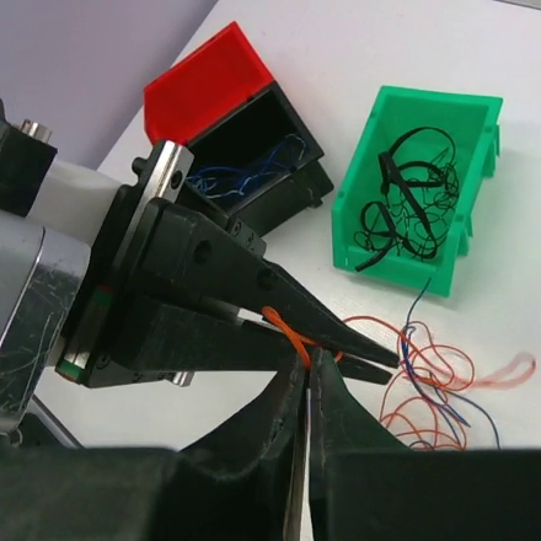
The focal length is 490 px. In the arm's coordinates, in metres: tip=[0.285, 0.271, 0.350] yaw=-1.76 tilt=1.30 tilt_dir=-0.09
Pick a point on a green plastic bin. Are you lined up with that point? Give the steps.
Green plastic bin: at (466, 117)
Going straight down, the gripper lands at: (444, 455)
Gap right in the image ≈ 0.059 m
Gap up in the image ≈ 0.290 m
Image right, in the arm's axes = (cos(yaw), sin(yaw)) = (cos(-1.76), sin(-1.76)) = (-0.188, -0.982)
Image up, in the arm's axes = (-sin(yaw), cos(yaw)) = (0.982, -0.188)
Move = gap right · image right + gap up · image up = 0.059 · (-0.188, -0.982) + 0.290 · (0.982, -0.188) = (0.274, -0.112) m
Goal = tip + move = (0.285, 0.271) + (0.274, -0.112) = (0.559, 0.159) m
Length of the move = √(0.274² + (-0.112)²) = 0.296 m
Lined up (within 0.02 m)? 0.296 ≥ 0.02, so no
